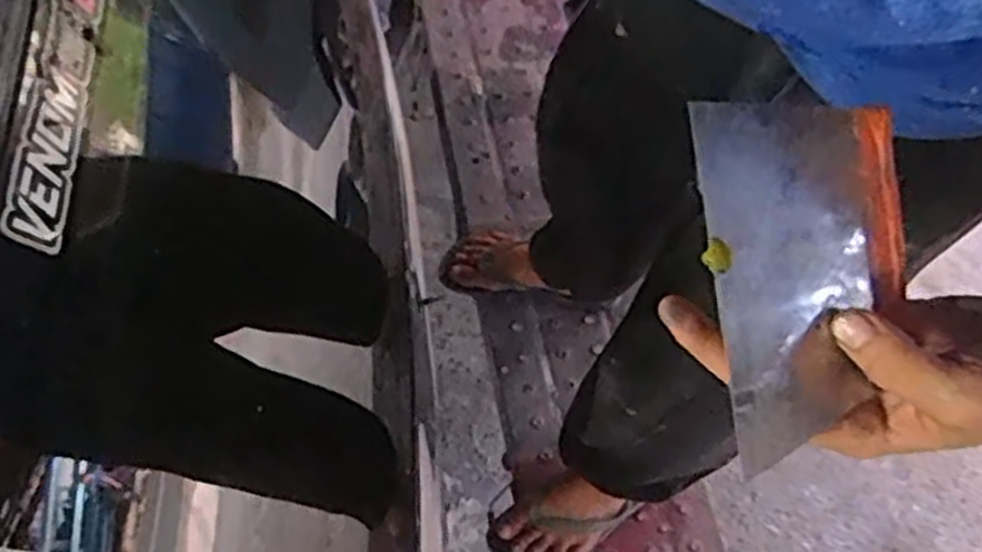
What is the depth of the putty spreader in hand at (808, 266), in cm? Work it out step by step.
Endpoints: (709, 103), (754, 478)
Real size ≈ 15.4 cm
Apparent size = √((754 − 709)² + (478 − 103)²) = 378 px
Focal length ≈ 890 px
Depth = focal length × real size ÷ apparent size = 890 × 15.4 ÷ 378 = 36.3 cm
